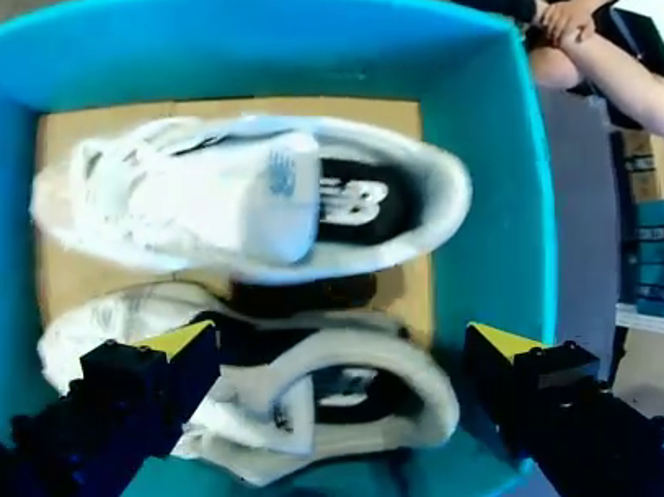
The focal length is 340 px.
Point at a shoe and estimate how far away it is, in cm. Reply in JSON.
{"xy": [256, 197], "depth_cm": 16.0}
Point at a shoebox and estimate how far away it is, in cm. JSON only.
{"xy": [70, 279], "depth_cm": 21.5}
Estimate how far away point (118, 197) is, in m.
0.16
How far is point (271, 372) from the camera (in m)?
0.16
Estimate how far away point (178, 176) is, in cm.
16.2
